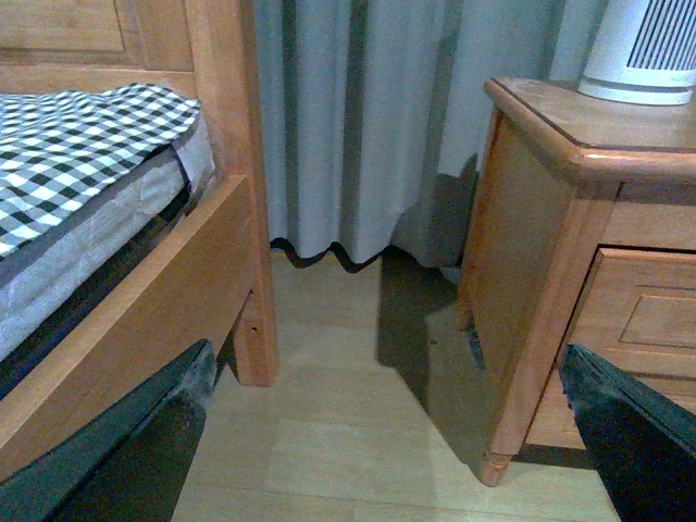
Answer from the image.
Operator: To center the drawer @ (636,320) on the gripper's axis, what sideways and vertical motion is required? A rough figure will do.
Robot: Right 27 cm / down 19 cm.
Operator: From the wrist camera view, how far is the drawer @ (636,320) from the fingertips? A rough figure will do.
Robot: 42 cm.
